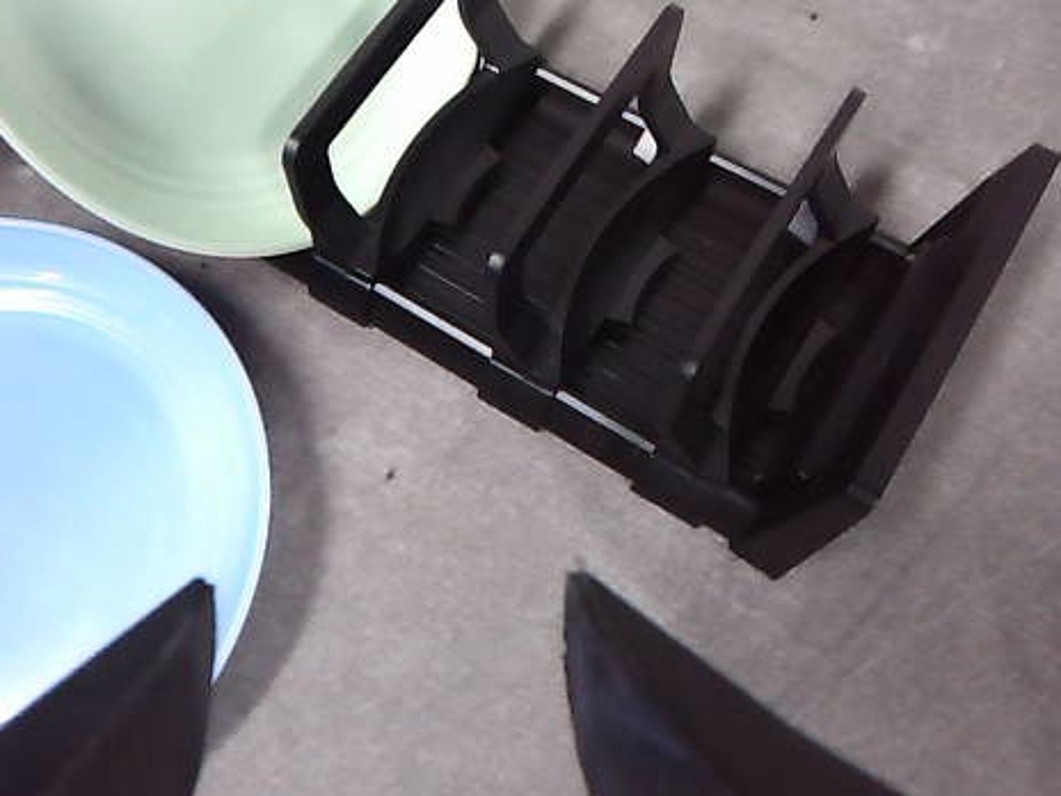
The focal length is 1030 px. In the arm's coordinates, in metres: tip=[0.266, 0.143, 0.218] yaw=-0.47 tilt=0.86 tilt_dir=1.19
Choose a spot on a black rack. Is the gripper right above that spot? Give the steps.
Black rack: pixel (714, 325)
Going straight down, the gripper lands at: (446, 781)
Gap right in the picture ≈ 0.073 m
Gap up in the picture ≈ 0.100 m
Picture right, in the arm's axes = (cos(yaw), sin(yaw)) = (cos(-0.47), sin(-0.47)) = (0.892, -0.453)
Picture up, in the arm's axes = (-sin(yaw), cos(yaw)) = (0.453, 0.892)
Move = gap right × picture right + gap up × picture up = 0.073 × (0.892, -0.453) + 0.100 × (0.453, 0.892) = (0.110, 0.056) m
New position = tip + move = (0.266, 0.143) + (0.110, 0.056) = (0.376, 0.199) m
Length of the move = √(0.110² + 0.056²) = 0.123 m
Lined up (within 0.02 m)? 0.123 ≥ 0.02, so no
